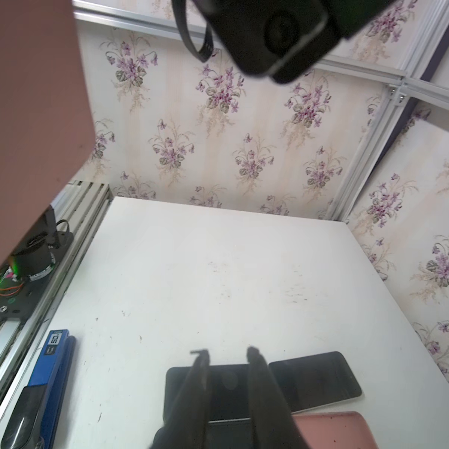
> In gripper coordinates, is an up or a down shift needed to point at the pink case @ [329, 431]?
Down.
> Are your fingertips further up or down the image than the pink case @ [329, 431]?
Up.
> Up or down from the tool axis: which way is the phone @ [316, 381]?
Down.
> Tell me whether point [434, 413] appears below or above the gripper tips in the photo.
Below.
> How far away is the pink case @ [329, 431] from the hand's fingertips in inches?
About 15.4 inches.
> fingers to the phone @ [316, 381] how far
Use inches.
About 15.7 inches.
